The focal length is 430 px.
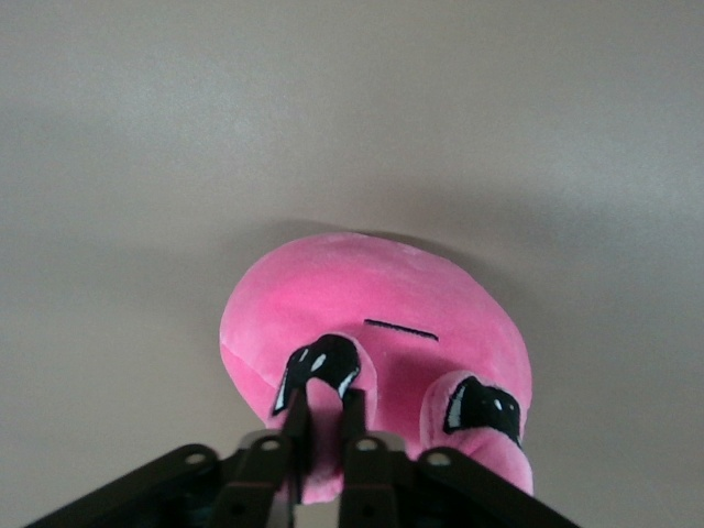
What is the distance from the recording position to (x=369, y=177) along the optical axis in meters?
0.305

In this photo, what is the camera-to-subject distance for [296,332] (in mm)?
201

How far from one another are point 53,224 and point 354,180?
0.231 metres

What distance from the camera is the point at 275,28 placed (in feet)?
0.924

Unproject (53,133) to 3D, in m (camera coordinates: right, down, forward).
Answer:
(-0.217, -0.097, 0.304)

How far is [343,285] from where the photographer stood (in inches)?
8.03

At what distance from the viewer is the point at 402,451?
0.124m

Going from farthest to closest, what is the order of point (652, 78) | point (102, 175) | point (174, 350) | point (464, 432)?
point (174, 350), point (102, 175), point (652, 78), point (464, 432)

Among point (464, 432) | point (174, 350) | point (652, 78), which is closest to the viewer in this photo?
point (464, 432)

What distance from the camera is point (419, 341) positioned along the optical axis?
18.9 cm

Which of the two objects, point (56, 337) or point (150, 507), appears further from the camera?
point (56, 337)

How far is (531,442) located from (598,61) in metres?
0.294

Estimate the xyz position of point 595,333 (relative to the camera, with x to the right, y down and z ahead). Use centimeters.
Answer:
(18.7, 5.1, 32.9)

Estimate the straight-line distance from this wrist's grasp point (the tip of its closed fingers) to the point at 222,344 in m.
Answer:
0.105

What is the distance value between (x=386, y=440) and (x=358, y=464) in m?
0.023

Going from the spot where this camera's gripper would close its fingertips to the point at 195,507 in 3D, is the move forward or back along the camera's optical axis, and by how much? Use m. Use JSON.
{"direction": "back", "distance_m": 0.058}

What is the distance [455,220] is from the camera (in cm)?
31.1

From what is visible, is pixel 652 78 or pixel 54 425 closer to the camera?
pixel 652 78

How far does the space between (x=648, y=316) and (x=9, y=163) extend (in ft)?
1.614

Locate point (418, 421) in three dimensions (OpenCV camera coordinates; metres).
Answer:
(0.026, 0.062, 0.173)

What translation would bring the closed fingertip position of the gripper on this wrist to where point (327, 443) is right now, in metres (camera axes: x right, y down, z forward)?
(0.001, -0.006, -0.028)

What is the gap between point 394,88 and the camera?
0.289 meters

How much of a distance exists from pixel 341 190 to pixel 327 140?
0.036 meters

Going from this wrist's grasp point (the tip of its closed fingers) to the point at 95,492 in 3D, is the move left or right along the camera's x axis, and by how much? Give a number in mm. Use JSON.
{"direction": "left", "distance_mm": 50}

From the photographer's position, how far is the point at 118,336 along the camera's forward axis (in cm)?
34.3

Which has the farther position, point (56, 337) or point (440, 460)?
point (56, 337)

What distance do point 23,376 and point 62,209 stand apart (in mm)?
152
